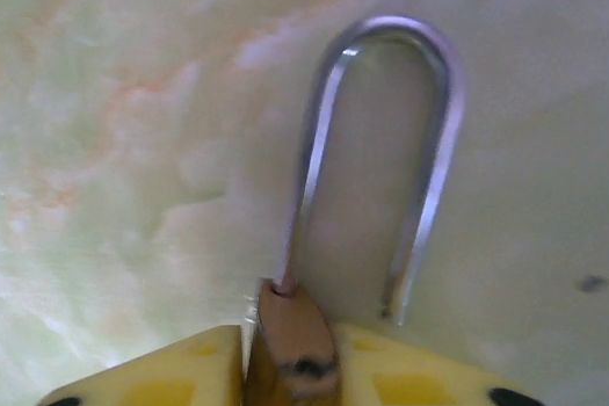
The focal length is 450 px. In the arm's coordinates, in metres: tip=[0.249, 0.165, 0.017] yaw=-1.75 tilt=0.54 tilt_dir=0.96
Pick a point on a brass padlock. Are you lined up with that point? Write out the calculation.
Brass padlock: at (292, 354)
Going straight down, the gripper lands at: (284, 344)
Error right in the picture ≈ 0.009 m
Error up in the picture ≈ 0.009 m (as if seen from straight overhead; perspective puts the point's pixel below the landing spot)
Picture right, in the arm's axes = (cos(yaw), sin(yaw)) = (cos(-1.75), sin(-1.75)) = (-0.178, -0.984)
Picture up, in the arm's axes = (-sin(yaw), cos(yaw)) = (0.984, -0.178)
Move = error right × picture right + error up × picture up = 0.009 × (-0.178, -0.984) + 0.009 × (0.984, -0.178) = (0.007, -0.010) m
Goal = tip + move = (0.249, 0.165) + (0.007, -0.010) = (0.256, 0.155) m
Distance to move = √(0.007² + (-0.010)²) = 0.012 m
Lined up (within 0.02 m)? 0.012 < 0.02, so yes
